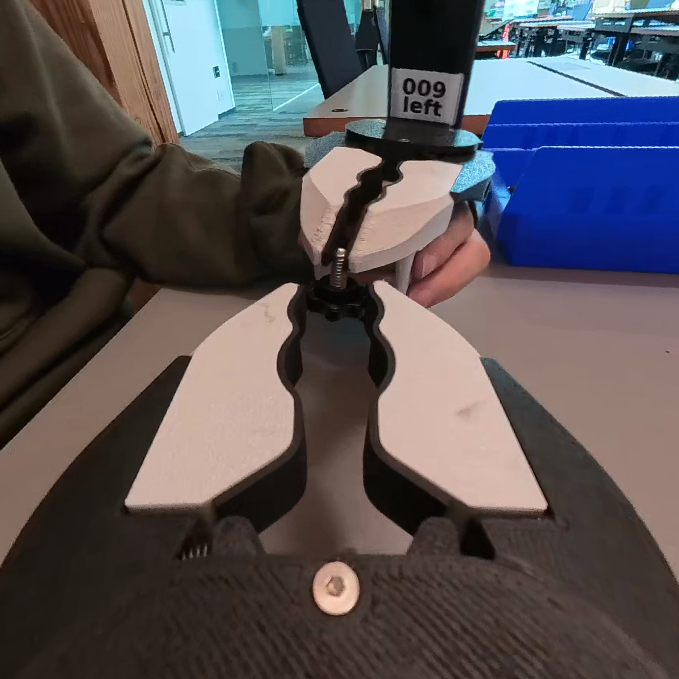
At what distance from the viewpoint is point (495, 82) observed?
95.7 centimetres

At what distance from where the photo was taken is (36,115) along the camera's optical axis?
0.277 metres

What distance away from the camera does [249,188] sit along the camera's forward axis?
31.5cm

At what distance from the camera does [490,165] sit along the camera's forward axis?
0.184 meters

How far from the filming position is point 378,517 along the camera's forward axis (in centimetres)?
18.3

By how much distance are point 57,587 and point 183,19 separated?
17.475ft

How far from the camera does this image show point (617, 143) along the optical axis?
425mm

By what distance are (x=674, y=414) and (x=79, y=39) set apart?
92.3 centimetres

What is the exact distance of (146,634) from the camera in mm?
48

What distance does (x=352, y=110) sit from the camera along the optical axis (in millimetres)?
753

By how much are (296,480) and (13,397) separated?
0.856 feet

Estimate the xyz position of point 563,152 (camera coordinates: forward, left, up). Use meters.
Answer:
(0.267, -0.155, 0.131)

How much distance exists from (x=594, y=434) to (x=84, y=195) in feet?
1.345

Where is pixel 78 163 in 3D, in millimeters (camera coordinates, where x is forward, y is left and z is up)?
(315, 217, 147)

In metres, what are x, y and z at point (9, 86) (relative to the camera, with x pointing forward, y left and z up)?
(0.264, 0.234, 0.180)

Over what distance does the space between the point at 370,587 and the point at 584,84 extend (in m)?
1.158

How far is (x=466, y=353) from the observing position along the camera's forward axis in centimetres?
9.6
